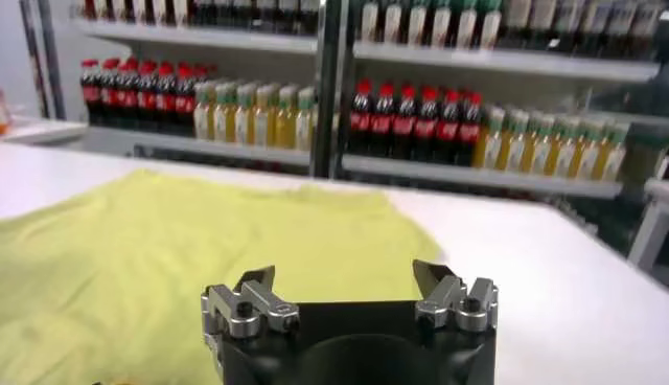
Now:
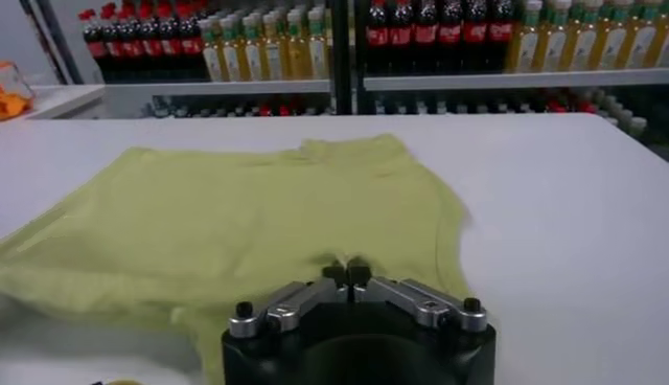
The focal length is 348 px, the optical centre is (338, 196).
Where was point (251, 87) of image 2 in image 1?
[234, 150]
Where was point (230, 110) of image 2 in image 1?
hidden
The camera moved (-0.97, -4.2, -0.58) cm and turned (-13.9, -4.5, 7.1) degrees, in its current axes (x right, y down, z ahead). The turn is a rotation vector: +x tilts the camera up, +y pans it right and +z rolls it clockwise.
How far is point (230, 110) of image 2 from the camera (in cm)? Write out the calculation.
Match in image 1: hidden, so can't triangulate
Depth by eye ≈ 137.8 cm
